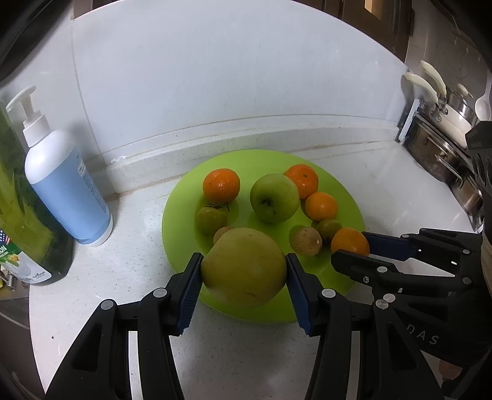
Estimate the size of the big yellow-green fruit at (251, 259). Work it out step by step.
True size ≈ 4.5 cm
Edges: (223, 302), (268, 235)
Size in pixels = sqrt((268 - 223)^2 + (302 - 235)^2) = 81 px
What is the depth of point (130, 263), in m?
0.17
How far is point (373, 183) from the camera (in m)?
0.27
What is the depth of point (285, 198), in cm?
17.4
